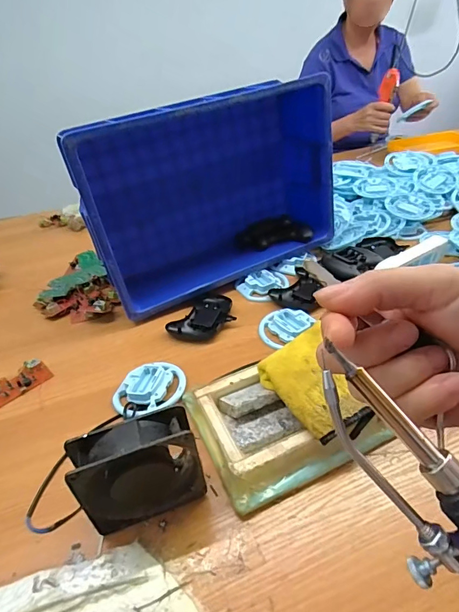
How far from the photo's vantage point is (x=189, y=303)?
28.09 inches

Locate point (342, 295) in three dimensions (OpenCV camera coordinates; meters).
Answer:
(0.052, -0.005, 0.180)

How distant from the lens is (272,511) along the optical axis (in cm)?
42.5

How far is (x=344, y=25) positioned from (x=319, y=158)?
35.33 inches

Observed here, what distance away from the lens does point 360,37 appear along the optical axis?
1322mm

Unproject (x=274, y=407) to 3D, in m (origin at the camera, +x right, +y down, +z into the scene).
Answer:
(0.058, 0.130, 0.504)

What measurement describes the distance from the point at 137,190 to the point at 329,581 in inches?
26.60

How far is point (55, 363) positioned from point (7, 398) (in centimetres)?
8.5

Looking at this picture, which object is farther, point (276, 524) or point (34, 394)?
point (34, 394)

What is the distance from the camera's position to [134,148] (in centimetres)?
71.6

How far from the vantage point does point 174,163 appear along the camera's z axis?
2.503 feet

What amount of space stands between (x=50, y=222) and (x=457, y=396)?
1.120 meters

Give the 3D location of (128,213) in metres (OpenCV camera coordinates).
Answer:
(-0.197, -0.182, 0.768)

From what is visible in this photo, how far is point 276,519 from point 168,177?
61.7 cm

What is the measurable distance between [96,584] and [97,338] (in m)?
0.387

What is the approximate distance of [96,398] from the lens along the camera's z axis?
1.855 feet

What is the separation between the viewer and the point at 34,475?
18.75 inches

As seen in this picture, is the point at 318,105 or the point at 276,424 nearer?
the point at 276,424

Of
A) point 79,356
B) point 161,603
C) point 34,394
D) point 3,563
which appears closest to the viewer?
point 161,603

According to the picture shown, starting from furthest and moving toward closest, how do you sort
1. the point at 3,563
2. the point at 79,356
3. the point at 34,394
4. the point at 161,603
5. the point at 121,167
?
1. the point at 121,167
2. the point at 79,356
3. the point at 34,394
4. the point at 3,563
5. the point at 161,603

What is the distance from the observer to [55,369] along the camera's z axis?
2.068ft

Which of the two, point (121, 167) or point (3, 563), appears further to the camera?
point (121, 167)

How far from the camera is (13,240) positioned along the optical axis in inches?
40.73
